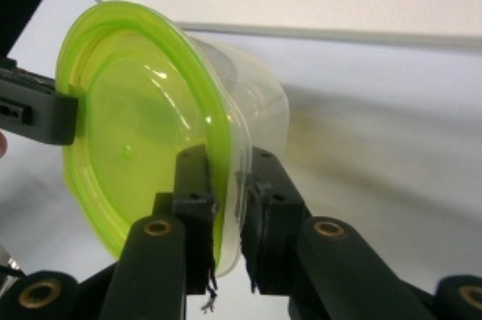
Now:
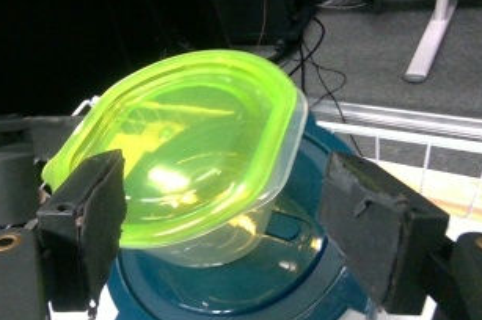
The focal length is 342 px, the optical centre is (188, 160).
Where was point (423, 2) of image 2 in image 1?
out of view
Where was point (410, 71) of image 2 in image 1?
out of view
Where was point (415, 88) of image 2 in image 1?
out of view
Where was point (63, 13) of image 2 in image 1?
out of view
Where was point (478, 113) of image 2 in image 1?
out of view
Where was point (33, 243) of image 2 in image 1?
on the gripper
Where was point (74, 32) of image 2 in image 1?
out of view
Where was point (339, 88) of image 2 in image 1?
out of view
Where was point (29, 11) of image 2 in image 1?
out of view
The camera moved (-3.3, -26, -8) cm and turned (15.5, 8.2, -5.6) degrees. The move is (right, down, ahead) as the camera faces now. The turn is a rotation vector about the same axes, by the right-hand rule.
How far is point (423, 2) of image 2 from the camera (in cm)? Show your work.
In image 1: out of view, so can't triangulate
Estimated depth ≈ 155.5 cm
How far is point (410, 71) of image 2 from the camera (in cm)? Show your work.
In image 1: out of view, so can't triangulate
Estimated depth ≈ 127.5 cm
